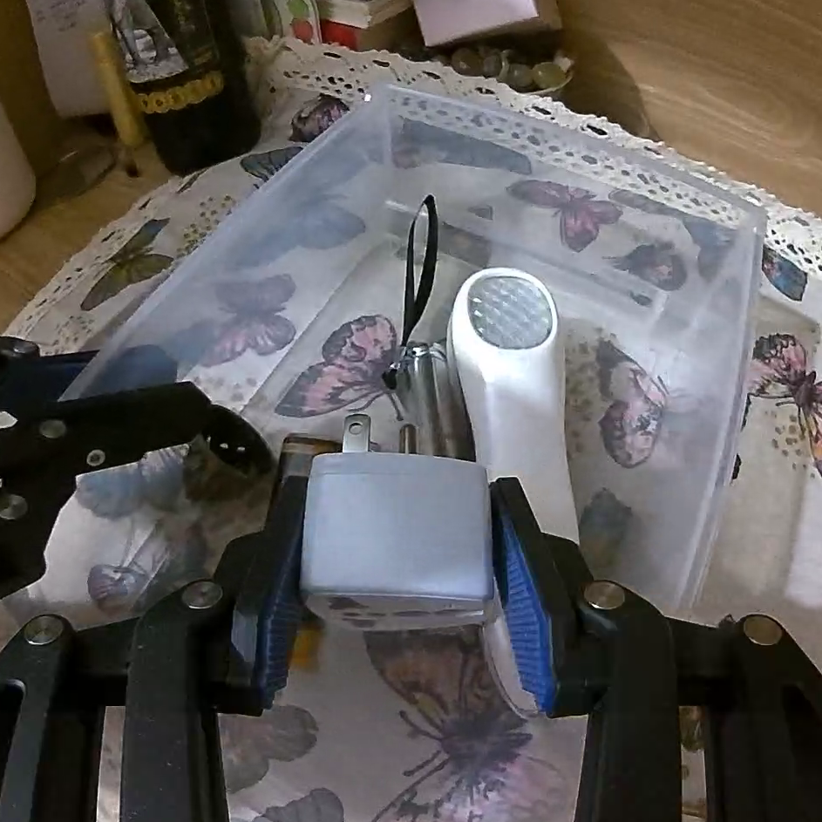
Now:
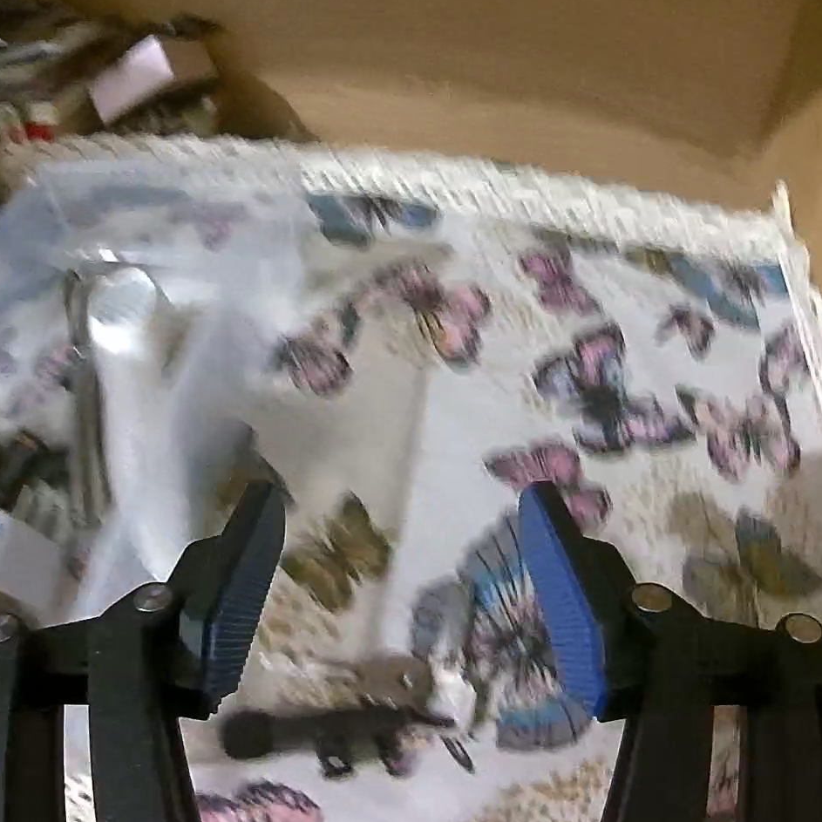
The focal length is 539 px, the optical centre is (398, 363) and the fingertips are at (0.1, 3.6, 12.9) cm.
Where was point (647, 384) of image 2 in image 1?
out of view
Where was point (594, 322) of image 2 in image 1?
out of view
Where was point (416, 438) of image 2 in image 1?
[791, 557]
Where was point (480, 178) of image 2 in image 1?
out of view
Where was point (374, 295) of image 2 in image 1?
[758, 370]
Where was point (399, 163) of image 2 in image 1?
[776, 209]
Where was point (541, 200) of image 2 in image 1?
out of view
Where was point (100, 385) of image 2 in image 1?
[469, 414]
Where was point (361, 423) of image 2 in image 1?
[744, 529]
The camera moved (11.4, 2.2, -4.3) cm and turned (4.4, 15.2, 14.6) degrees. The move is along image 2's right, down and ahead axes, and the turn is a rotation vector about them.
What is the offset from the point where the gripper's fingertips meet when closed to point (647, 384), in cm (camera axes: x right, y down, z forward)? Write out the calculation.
Same point in image 1: out of view, so can't triangulate
Depth by eye ≈ 25.0 cm
Right of the camera ≈ 12.5 cm
Down from the camera ≈ 1.1 cm
Offset = (right, down, depth) - fingertips = (12.5, 1.1, 25.0) - (0.1, 3.6, 12.9) = (12.4, -2.5, 12.1) cm
Between the fingers? no
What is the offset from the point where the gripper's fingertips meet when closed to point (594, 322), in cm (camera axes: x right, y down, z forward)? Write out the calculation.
Same point in image 1: out of view, so can't triangulate
Depth by eye ≈ 27.5 cm
Right of the camera ≈ 10.5 cm
Down from the camera ≈ -2.2 cm
Offset = (right, down, depth) - fingertips = (10.5, -2.2, 27.5) - (0.1, 3.6, 12.9) = (10.4, -5.8, 14.6) cm
Between the fingers? no
